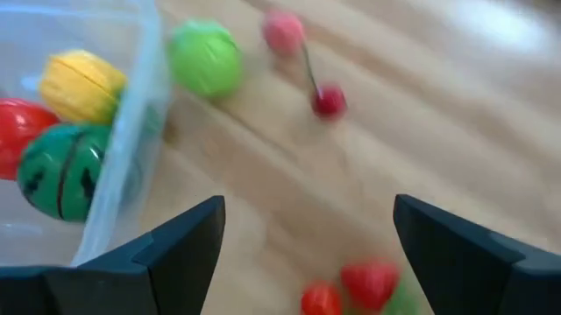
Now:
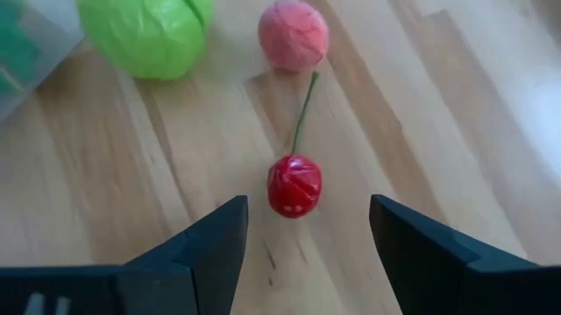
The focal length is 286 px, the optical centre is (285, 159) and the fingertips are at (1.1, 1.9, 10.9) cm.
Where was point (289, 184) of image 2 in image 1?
[325, 98]
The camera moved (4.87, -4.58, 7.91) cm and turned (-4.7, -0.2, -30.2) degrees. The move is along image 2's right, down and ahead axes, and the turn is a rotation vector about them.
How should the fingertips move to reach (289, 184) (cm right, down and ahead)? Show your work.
Match in image 1: (325, 98)
Lens distortion: small
Without the rotation = (325, 98) rotated by (4.7, 0.2, 30.2) degrees = (359, 103)
Parallax in y = 103 - 184 = -81 px
Pixels from centre = 103 - 159 = -56 px
Depth = (focal length * move down - pixels from centre * move ahead) / parallax = (286 * (-4.58) - (-56) * 7.91) / (-81) = (-1309.88 - (-442.96)) / (-81) = -866.92 / (-81) = 10.7 cm
Right of the camera = (x - centre x) * depth / focal length = (289 - 285) * 10.7 / 286 = 0.1 cm
Down from the camera = (y - centre y) * depth / focal length = (184 - 159) * 10.7 / 286 = 0.9 cm
Offset = (right, down, depth) - fingertips = (0.1, 0.9, 10.7) - (1.1, 1.9, 10.9) = (-1.0, -1.0, -0.2) cm
Between the fingers? yes
